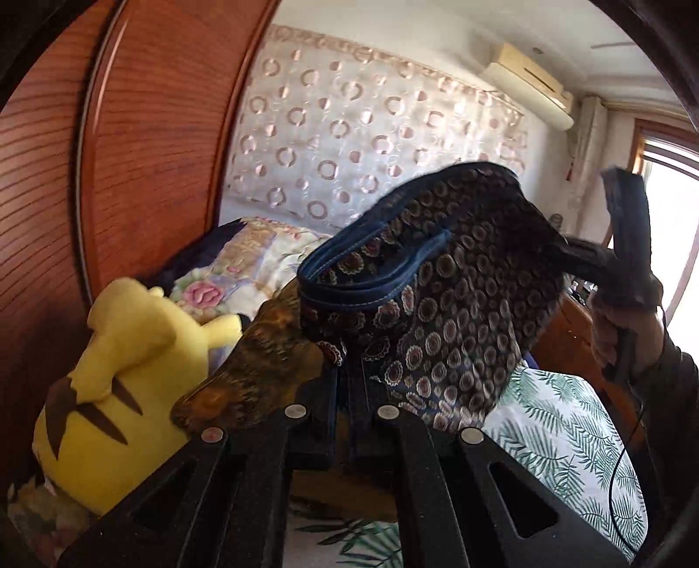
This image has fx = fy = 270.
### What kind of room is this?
It looks like a bedroom, with a bed, a window and an air conditioner on the wall.

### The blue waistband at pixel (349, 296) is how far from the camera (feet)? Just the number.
0.3

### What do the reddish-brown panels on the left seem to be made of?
Wood, or a wood-look material

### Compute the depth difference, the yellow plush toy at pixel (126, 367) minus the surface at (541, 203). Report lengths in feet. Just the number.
-4.9

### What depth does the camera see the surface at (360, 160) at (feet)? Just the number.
5.5

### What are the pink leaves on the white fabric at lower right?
The leaves are green, not pink.

